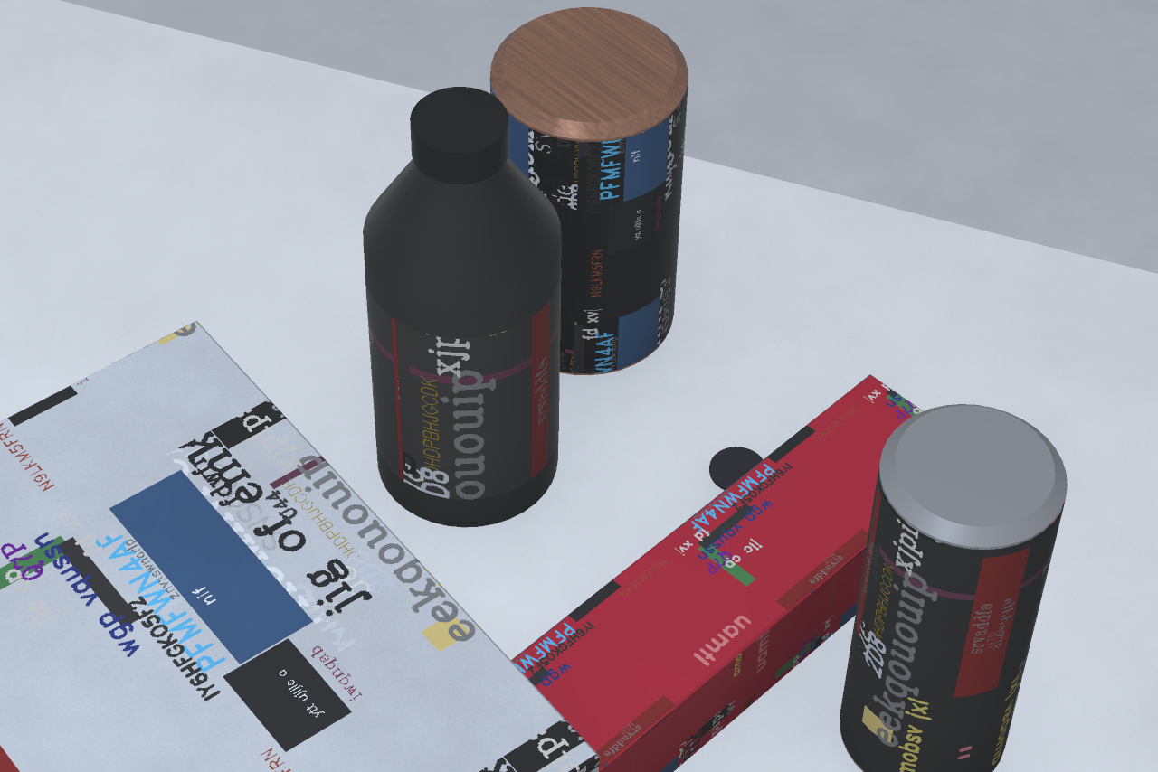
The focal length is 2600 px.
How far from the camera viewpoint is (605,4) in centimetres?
207.2

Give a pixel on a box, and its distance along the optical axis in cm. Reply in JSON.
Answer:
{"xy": [724, 596], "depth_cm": 82.0}

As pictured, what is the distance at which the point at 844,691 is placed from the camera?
817 millimetres

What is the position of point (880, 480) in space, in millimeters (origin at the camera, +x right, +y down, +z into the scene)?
(85, 27, 734)

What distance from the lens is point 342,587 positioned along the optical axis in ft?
2.600

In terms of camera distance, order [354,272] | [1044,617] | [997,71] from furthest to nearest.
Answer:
[997,71], [354,272], [1044,617]

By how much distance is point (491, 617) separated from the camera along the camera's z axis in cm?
86.0

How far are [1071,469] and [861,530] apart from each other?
0.352 ft

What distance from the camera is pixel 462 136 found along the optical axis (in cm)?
78.4

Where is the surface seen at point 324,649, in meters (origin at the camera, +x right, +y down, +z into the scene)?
(-0.076, 0.079, 0.777)

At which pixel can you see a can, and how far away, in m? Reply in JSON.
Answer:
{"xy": [602, 171], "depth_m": 0.854}

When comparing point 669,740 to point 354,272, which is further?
point 354,272

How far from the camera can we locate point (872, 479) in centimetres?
85.3

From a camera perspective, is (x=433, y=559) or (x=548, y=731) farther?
(x=433, y=559)

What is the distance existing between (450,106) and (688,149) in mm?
1177

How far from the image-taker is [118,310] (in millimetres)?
951

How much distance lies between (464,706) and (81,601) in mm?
123

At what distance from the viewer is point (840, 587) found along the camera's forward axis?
0.839 metres
